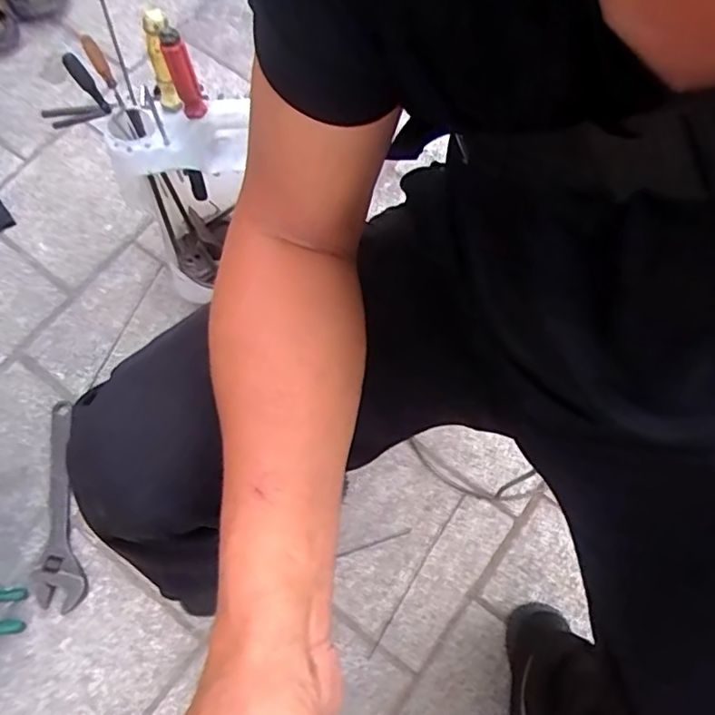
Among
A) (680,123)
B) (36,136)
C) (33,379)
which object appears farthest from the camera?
(36,136)

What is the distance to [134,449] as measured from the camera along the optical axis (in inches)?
14.92

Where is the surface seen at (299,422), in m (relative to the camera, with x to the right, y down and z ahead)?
(-0.032, 0.036, 0.332)

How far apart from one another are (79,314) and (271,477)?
0.75 metres

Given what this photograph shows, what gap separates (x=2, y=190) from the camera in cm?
101.6

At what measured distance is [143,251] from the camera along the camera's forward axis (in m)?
0.99

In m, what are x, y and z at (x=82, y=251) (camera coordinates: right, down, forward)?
(-0.446, -0.171, 0.982)

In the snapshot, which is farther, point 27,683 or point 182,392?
point 27,683

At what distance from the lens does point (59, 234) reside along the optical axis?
0.99 meters

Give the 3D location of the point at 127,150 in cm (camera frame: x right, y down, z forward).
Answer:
(-25.6, -23.1, 67.4)

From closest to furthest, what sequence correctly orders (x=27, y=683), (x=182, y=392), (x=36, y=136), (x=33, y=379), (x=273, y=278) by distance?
(x=273, y=278)
(x=182, y=392)
(x=27, y=683)
(x=33, y=379)
(x=36, y=136)

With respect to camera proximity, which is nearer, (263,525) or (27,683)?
(263,525)

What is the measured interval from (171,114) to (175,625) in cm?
65.5

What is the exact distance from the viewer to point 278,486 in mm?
314

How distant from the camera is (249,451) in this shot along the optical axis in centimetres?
32.3

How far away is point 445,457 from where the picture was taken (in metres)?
0.90

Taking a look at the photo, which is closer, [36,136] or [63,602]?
[63,602]

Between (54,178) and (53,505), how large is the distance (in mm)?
552

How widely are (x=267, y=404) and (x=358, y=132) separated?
151 millimetres

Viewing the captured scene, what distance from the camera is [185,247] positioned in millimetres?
941

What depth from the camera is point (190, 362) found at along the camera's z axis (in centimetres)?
39.9

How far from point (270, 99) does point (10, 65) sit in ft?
3.52

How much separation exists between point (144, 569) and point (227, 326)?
322 mm
